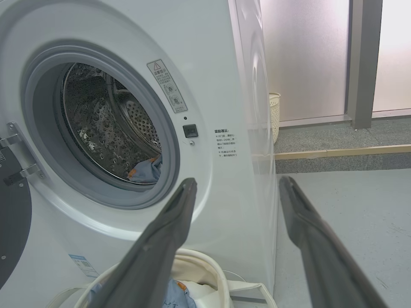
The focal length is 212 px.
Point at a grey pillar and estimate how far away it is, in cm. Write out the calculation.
Location: (361, 64)
Edge pixels: (349, 63), (377, 65)
Size in pixels = √((377 − 349)² + (65 − 63)²) = 28 px
Actual size ≈ 13.1 cm
Distance = focal length × actual size ÷ size in pixels = 212 × 13.1 ÷ 28 = 99.2 cm
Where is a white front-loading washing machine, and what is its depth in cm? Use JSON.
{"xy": [226, 77], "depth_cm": 28.3}
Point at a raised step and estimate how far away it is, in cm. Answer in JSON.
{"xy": [393, 161], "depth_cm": 92.0}
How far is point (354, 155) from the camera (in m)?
0.951
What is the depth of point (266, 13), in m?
1.057
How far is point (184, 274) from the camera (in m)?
0.485
